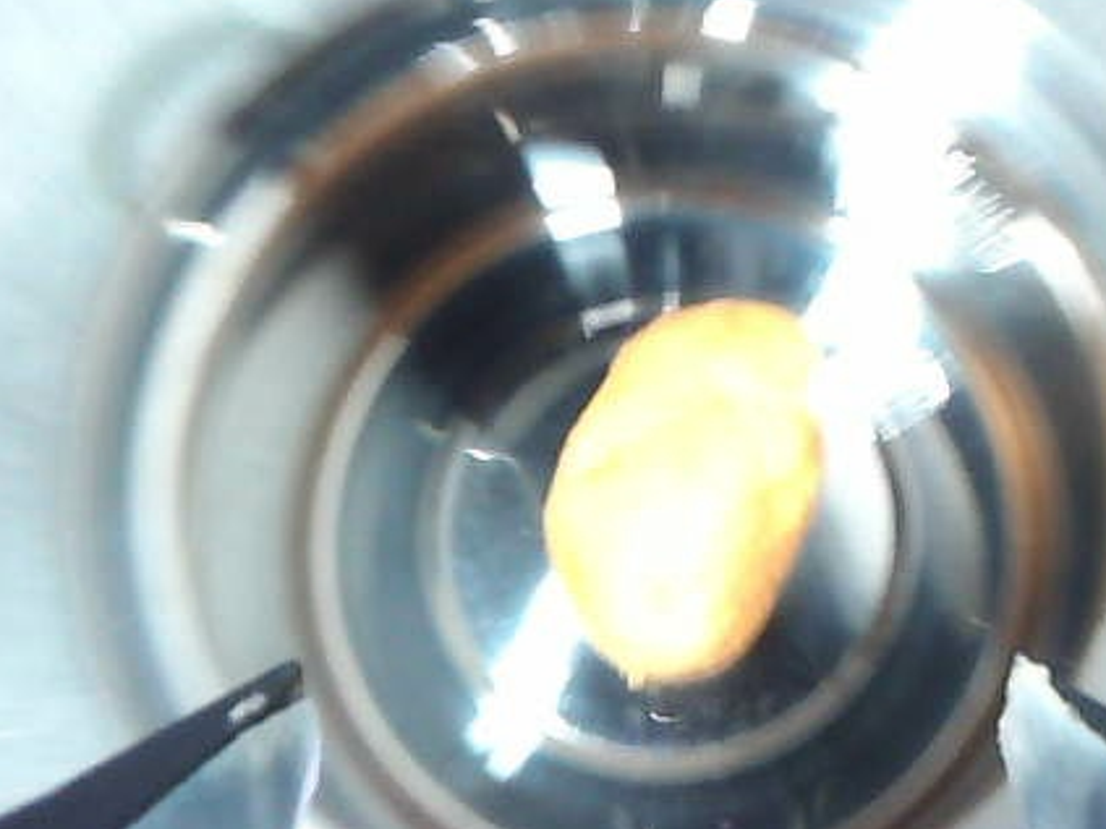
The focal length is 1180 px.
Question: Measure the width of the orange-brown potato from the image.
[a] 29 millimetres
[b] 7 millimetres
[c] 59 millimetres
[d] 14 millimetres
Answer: [c]

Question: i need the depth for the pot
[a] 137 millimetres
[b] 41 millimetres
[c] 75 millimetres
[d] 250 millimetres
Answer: [d]

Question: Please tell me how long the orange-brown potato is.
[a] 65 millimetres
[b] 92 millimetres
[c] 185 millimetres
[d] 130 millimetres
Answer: [b]

